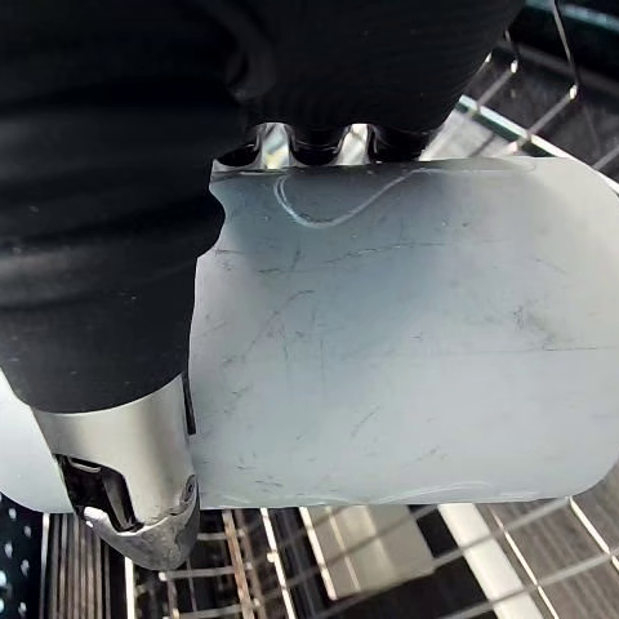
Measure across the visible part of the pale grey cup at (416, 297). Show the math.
Physical span ≈ 8.2 cm
Edges: (412, 165), (423, 502)
Span in pixels = √((423 - 412)² + (502 - 165)²) = 337 px
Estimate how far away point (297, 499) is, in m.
0.092
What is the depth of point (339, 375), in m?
0.083
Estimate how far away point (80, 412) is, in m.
0.061
